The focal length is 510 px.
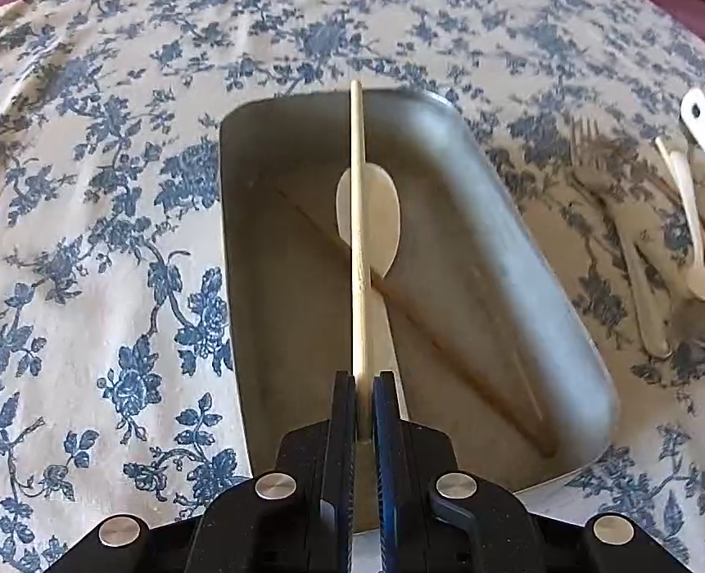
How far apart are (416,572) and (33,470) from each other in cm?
18.3

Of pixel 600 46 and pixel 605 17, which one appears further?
pixel 605 17

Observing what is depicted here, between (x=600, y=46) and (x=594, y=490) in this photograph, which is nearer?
(x=594, y=490)

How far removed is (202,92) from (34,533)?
12.13 inches

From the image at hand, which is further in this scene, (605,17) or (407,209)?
(605,17)

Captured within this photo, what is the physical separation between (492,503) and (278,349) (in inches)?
6.07

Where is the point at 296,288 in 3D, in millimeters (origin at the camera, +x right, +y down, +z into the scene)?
(-27, 1, 240)

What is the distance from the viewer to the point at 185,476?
0.596 feet

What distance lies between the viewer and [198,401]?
203mm

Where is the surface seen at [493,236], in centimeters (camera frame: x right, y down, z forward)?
(6.6, -2.3, 23.0)

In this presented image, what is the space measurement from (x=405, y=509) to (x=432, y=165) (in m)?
0.23

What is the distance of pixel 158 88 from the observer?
0.34 meters

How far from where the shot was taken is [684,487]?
0.592 feet

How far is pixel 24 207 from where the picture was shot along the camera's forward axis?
0.27 metres

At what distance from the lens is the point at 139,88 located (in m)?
0.35

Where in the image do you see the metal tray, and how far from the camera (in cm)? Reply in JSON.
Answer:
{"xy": [472, 196], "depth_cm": 24.2}

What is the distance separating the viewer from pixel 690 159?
0.34m

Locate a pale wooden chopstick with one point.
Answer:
(359, 196)

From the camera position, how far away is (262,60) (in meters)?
0.37
